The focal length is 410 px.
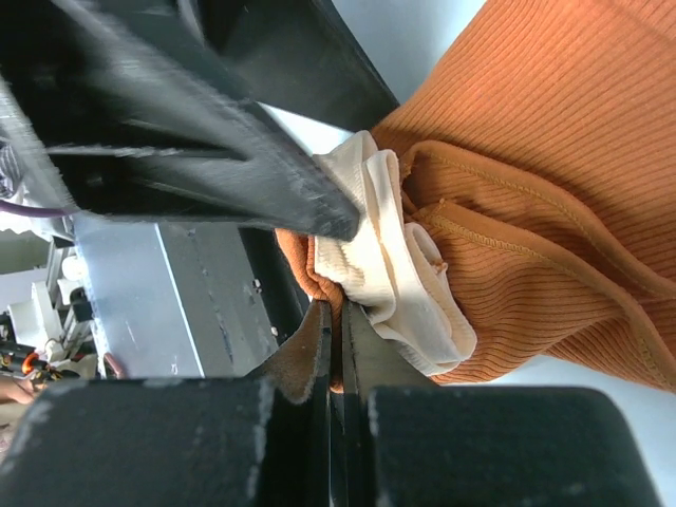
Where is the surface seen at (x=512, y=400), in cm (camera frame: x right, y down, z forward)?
(1.4, 1.2, 3.4)

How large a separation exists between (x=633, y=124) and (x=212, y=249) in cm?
24.1

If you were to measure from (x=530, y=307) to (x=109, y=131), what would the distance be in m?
0.129

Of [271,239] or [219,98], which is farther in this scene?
[271,239]

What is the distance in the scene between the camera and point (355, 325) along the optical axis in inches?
4.31

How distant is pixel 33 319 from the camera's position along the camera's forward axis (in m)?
0.782

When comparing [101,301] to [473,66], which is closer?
[473,66]

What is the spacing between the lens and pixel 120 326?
1.675 feet

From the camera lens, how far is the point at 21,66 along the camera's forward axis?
0.093 m

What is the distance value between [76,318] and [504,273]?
26.36 inches

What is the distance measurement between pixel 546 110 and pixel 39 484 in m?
0.132

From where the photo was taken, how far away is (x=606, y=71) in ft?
0.348

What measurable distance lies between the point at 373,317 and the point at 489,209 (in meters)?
0.050

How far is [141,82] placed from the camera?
3.89 inches

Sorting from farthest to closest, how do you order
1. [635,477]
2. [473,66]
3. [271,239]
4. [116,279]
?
[116,279], [271,239], [473,66], [635,477]

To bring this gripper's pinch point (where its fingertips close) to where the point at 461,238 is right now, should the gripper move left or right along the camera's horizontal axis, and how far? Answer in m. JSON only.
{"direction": "right", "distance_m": 0.040}

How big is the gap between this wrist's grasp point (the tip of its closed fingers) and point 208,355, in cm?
19.9

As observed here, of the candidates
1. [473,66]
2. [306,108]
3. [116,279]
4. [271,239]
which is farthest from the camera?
[116,279]

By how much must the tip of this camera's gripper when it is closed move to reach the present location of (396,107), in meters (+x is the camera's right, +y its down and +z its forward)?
(0.022, -0.073, 0.005)

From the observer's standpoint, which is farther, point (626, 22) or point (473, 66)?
point (473, 66)

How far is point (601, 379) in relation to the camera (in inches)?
4.90

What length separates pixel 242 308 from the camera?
10.48 inches

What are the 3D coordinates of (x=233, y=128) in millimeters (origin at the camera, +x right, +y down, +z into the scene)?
(-27, -32, 104)

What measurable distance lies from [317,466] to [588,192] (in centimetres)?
10.1

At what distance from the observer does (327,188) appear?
115 mm

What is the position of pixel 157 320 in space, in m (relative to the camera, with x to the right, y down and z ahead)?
(-0.176, 0.061, 0.398)

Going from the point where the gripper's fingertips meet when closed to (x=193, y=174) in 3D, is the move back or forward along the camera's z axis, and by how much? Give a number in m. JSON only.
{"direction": "back", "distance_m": 0.029}
